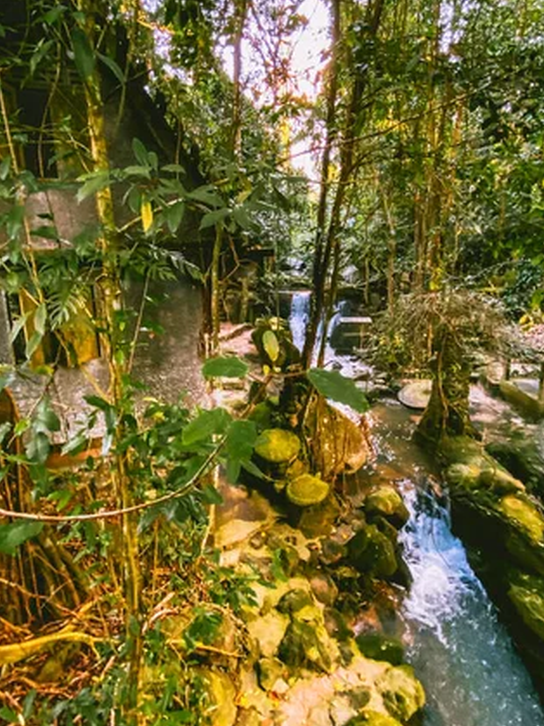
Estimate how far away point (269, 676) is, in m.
4.129
